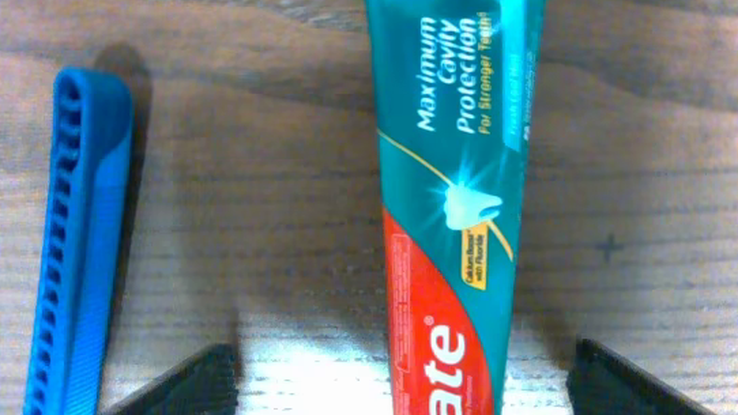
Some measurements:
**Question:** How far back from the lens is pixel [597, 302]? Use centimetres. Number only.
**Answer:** 9.3

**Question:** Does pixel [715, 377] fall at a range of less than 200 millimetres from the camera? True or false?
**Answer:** True

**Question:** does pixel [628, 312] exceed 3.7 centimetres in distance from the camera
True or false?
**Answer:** True

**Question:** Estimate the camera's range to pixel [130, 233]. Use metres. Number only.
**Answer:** 0.094

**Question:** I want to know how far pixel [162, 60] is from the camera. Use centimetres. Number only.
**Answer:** 8.7

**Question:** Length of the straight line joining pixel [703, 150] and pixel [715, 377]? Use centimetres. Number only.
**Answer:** 5.3

